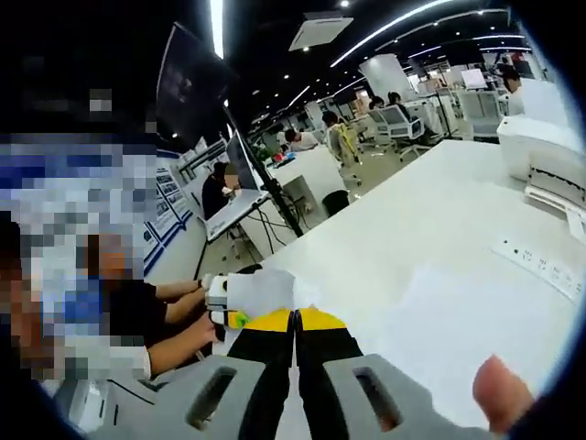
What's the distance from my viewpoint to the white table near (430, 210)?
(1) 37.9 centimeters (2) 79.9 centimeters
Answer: 1
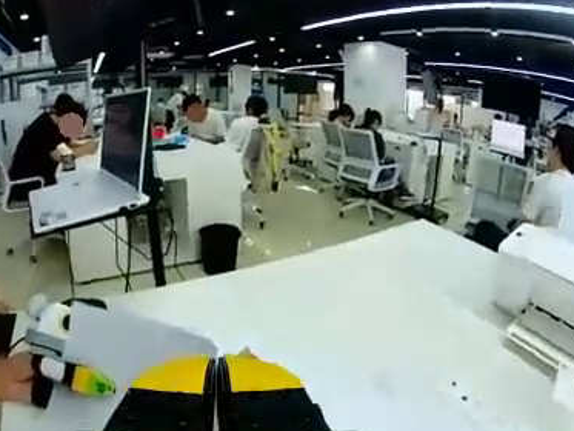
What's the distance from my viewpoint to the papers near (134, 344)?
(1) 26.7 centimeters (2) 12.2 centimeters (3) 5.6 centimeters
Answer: 1
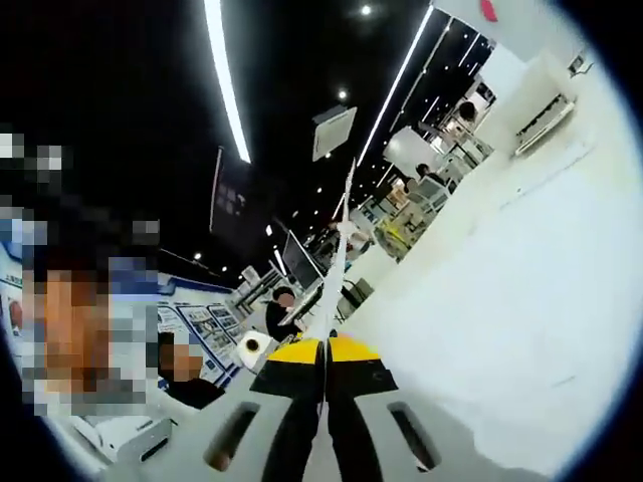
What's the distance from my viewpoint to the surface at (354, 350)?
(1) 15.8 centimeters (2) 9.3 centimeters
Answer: 2
